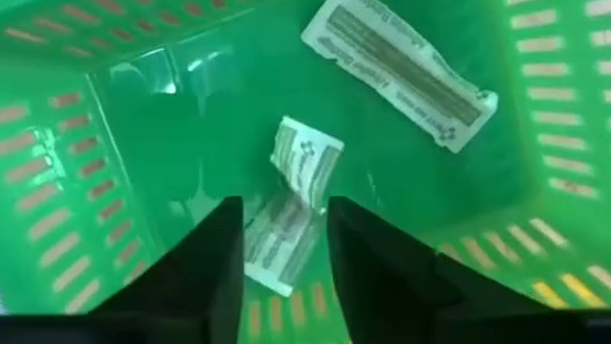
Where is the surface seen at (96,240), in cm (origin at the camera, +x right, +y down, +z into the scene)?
(-5.8, 1.9, 12.1)

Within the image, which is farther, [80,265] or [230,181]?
[230,181]

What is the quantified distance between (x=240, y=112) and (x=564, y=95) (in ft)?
0.29

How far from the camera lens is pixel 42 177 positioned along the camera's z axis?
10.6 centimetres

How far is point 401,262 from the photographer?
7.9cm

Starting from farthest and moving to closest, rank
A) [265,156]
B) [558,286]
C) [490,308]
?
1. [265,156]
2. [558,286]
3. [490,308]

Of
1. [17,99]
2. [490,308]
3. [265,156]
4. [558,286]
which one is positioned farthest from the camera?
[265,156]

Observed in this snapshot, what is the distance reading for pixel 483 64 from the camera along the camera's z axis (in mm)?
140

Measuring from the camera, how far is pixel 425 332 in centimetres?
6.9

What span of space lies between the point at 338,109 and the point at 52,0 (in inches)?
3.36

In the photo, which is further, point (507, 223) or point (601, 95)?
point (507, 223)

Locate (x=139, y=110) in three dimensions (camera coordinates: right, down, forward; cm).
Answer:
(-5.2, -1.9, 13.7)

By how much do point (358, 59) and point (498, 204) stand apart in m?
0.06

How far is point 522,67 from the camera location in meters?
0.14

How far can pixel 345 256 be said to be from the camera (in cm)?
10.3

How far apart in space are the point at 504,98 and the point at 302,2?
6.7 centimetres

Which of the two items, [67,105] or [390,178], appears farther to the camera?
[390,178]

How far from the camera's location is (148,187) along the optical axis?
5.62 inches

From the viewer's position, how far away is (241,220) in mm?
95

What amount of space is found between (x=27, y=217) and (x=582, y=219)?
0.472 ft

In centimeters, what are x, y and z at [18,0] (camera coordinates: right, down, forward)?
(-5.4, -3.2, 7.8)

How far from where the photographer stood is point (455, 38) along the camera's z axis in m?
0.14

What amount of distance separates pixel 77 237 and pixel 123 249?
0.065ft
